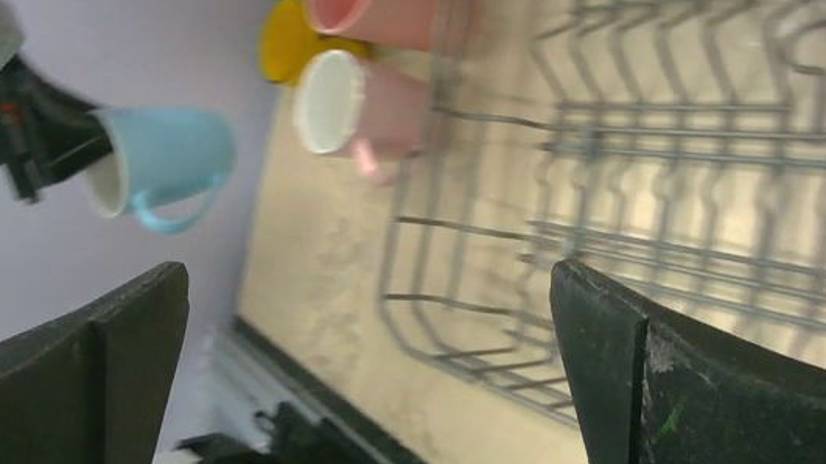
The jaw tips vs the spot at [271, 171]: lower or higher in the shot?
In the shot, the jaw tips appear lower than the spot at [271, 171].
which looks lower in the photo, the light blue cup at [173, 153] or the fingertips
In the photo, the fingertips appear lower than the light blue cup at [173, 153].
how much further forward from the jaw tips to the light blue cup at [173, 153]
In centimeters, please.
Something like 24.3 cm.
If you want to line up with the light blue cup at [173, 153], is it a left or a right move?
Left, no doubt.
